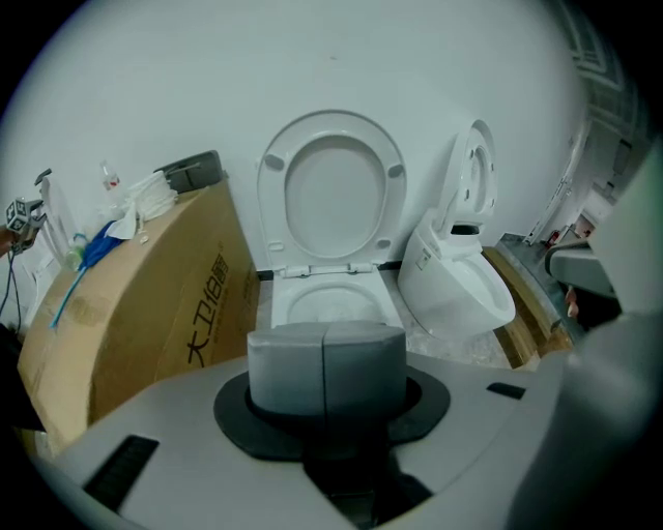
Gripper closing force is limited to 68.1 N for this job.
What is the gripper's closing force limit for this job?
68.1 N
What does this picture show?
It is a wide-angle view from a robot or gripper camera of white bathroom fixtures against a pale wall, next to a large cardboard box with items on top.
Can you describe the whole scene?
Two white toilets with raised lids stand against a plain pale wall, one facing the camera and the other angled to its right. On the left is a big brown cardboard box with dark printed characters, holding a clear bottle, a white glove-like item, something blue and a dark grey object. Grey and black parts of the equipment carrying the camera fill the bottom of the view.
What's the z-distance of the toilet located at (329, 303) from the camera? Answer in centimetres. Just the number.
56.1
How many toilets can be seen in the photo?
Two
Estimate the extra distance from the camera to the spot at pixel (320, 298) compared with the spot at pixel (293, 241). Answer in centimetres. Just the number.
15.1
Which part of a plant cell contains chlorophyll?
The chloroplast
